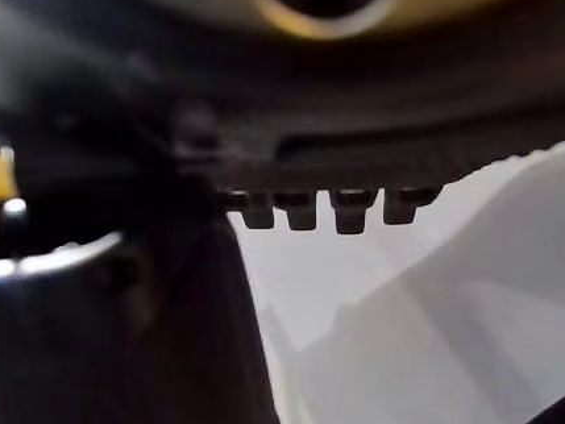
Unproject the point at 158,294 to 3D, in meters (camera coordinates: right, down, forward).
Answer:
(-0.015, 0.010, 0.048)

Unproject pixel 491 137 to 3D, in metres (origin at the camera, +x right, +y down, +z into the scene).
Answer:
(0.026, -0.009, 0.051)

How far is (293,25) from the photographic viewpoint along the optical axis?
4.4 cm

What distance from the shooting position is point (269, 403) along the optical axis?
2.46 inches

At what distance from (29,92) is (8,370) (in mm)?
32

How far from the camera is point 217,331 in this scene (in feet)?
0.174

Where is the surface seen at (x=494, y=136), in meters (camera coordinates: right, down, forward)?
(0.027, -0.009, 0.051)

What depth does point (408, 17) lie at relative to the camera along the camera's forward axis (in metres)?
0.043

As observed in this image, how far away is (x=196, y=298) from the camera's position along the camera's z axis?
0.167ft

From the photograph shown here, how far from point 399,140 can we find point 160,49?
2.9 cm

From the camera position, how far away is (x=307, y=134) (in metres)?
0.050

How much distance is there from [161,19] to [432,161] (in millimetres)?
36

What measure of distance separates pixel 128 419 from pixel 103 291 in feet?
0.054

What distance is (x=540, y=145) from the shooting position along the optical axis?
0.053m

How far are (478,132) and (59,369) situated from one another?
57 mm

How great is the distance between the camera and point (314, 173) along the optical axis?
0.177 ft

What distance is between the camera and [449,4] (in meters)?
0.042

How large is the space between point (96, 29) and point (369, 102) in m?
0.030
